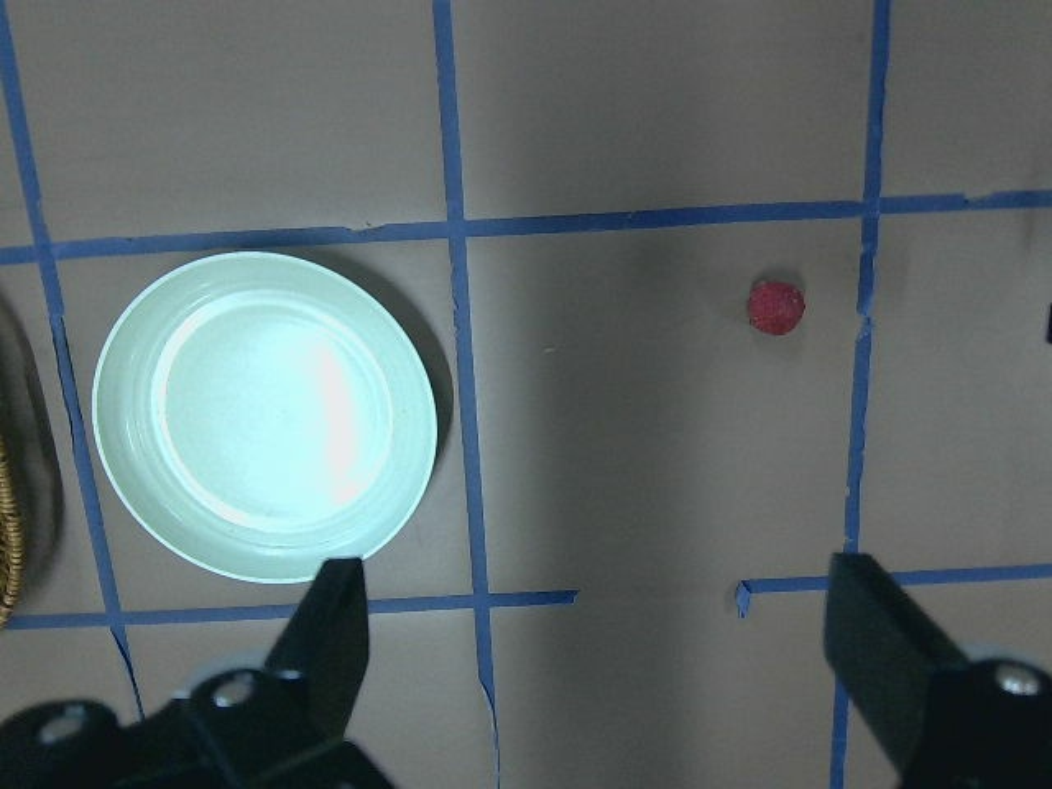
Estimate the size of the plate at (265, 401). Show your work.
Physical span ≈ 20.0 cm
Edge pixels: (140, 295), (386, 541)
Span in the image = √((386 - 140)² + (541 - 295)²) = 348 px
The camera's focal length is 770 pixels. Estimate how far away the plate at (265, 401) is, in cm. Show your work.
Depth = focal length · physical span / span in the image = 770 · 20.0 / 348 = 44.3 cm
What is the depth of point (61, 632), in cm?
50.4
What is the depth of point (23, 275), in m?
0.447
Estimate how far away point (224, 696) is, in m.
0.098
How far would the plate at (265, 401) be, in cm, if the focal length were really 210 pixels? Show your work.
Depth = focal length · physical span / span in the image = 210 · 20.0 / 348 = 12.1 cm
